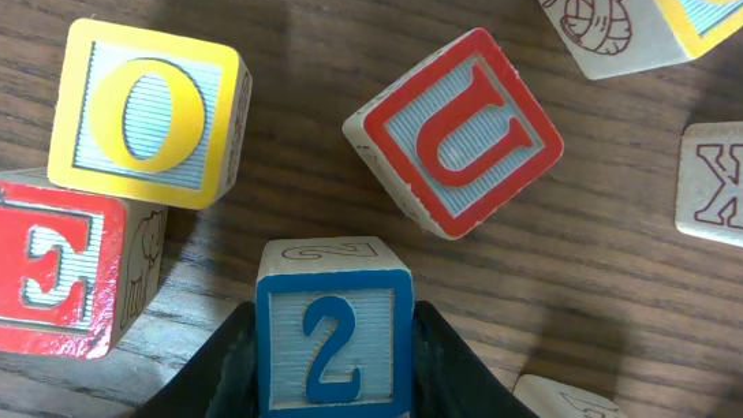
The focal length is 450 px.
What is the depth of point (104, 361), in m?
0.11
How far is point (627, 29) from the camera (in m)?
0.09
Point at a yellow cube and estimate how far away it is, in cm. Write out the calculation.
Location: (155, 85)
Endpoints: (136, 198), (164, 35)
Size in pixels = sqrt((164 - 136)^2 + (198 - 35)^2) = 165 px
Real size: about 2.8 cm
Distance = focal length * real size / size in pixels = 450 * 2.8 / 165 = 7.6 cm
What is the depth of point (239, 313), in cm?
8.8
